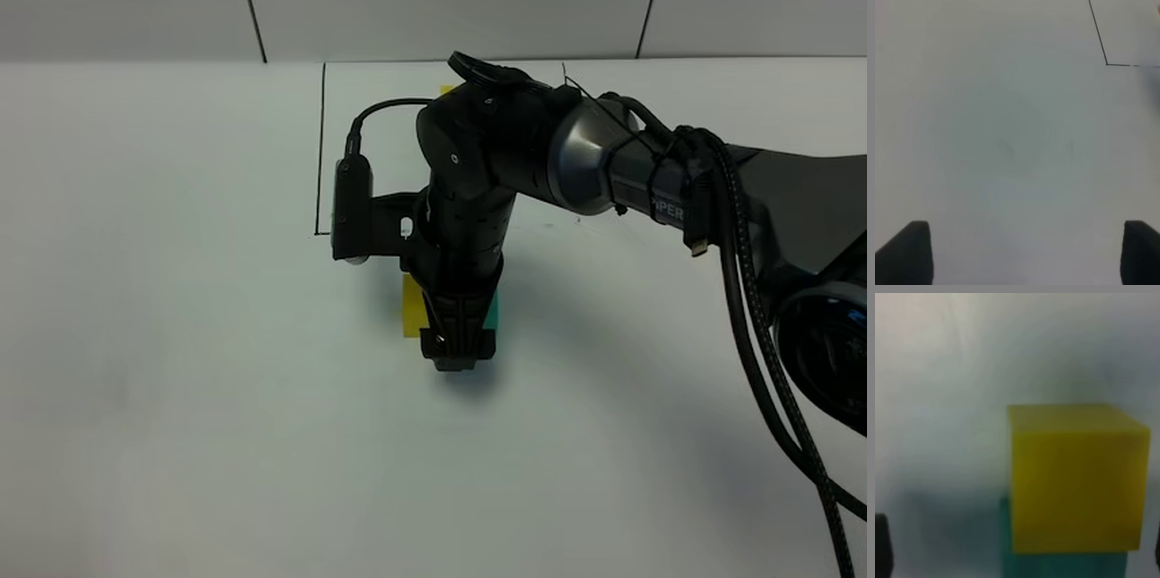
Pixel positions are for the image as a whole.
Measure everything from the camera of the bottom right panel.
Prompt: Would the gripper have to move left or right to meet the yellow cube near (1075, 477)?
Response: right

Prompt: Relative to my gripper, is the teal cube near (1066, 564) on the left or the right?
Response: right

